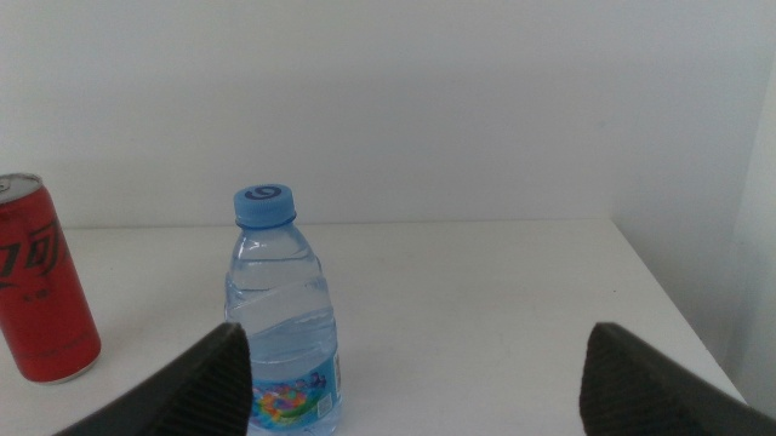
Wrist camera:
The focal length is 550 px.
Prompt: Can you confirm the red can @ [46, 322] lies to the right of the end effector?
A: No
B: Yes
Response: A: No

Prompt: What forward advance puts the fingertips level with the red can @ [46, 322]?
A: 43.2cm
B: 24.1cm
Response: B: 24.1cm

Prompt: Quick sanity check: is the bottle @ [279, 303] closer than 30cm to the end effector tips?
A: Yes
B: No
Response: A: Yes

